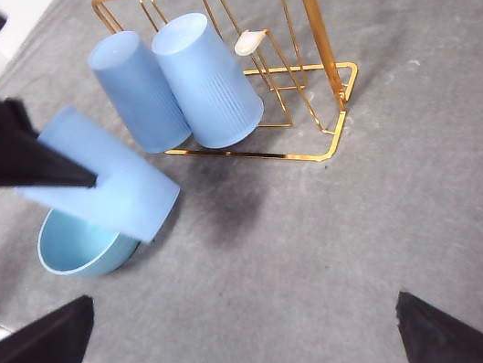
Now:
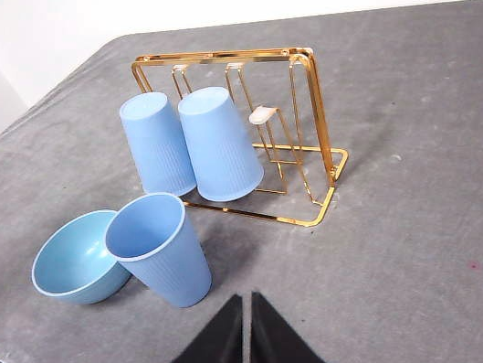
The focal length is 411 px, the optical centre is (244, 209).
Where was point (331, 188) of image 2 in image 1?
[342, 112]
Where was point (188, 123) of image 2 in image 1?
[167, 65]
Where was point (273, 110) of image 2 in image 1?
[262, 33]
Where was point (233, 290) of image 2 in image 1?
[248, 242]
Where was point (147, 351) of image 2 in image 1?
[170, 316]
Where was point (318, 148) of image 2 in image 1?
[321, 66]
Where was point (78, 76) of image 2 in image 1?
[48, 19]
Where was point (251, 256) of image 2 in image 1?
[263, 202]
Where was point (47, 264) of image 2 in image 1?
[52, 241]
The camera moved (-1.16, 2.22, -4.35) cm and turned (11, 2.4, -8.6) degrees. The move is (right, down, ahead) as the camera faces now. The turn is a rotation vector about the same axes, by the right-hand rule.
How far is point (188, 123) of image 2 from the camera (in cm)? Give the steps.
In image 1: (167, 65)
Lens distortion: small
With the camera's turn undone = (167, 65) rotated by (-11, -2.4, 8.6) degrees = (169, 137)
Shift in x = 169 − 188 = -19 px
Pixels from centre = 169 − 244 = -75 px
Depth = (focal length × move right − pixels from centre × move ahead) / shift = (411 × (-1.16) − (-75) × (-4.35)) / (-19) = (-476.76 − 326.25) / (-19) = -803.01 / (-19) = 42.3 cm
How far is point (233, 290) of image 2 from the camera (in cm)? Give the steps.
In image 1: (248, 242)
Lens distortion: small
With the camera's turn undone = (248, 242) rotated by (-11, -2.4, 8.6) degrees = (219, 322)
Shift in y = 322 − 290 = 32 px
Pixels from centre = 322 − 209 = 113 px
Depth = (focal length × move down − pixels from centre × move ahead) / shift = (411 × 2.22 − 113 × (-4.35)) / 32 = (912.42 − (-491.55)) / 32 = 1403.97 / 32 = 43.9 cm
